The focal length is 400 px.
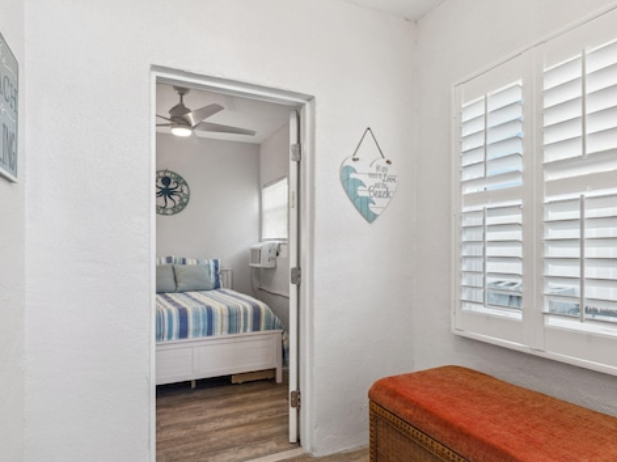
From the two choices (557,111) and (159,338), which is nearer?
(557,111)

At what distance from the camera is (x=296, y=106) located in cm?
247

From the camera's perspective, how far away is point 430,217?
7.97 ft

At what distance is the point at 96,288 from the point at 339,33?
6.33ft

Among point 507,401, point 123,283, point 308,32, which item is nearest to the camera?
point 507,401

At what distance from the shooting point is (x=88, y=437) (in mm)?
1796

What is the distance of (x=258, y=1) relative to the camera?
221 centimetres

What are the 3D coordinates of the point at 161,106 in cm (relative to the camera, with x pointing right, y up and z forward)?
(-154, 130, 433)

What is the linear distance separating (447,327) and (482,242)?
1.93 feet

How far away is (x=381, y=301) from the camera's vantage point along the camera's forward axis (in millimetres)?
2477

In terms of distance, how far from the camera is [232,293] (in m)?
4.49

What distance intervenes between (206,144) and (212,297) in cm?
257

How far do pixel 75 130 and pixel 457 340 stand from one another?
2185 millimetres

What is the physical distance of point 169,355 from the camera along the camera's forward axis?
128 inches

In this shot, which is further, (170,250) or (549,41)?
(170,250)

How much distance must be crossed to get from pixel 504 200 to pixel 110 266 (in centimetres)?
187

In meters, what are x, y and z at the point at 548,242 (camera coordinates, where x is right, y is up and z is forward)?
(1.02, -0.05, 1.63)

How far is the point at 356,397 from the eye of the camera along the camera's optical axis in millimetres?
2384

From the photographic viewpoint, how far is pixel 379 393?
1.74 metres

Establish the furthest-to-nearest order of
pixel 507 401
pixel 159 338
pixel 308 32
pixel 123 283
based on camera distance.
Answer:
1. pixel 159 338
2. pixel 308 32
3. pixel 123 283
4. pixel 507 401

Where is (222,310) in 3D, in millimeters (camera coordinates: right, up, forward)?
(-753, -707, 3510)

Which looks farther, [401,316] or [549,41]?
[401,316]

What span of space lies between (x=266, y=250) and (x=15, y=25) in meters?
3.79
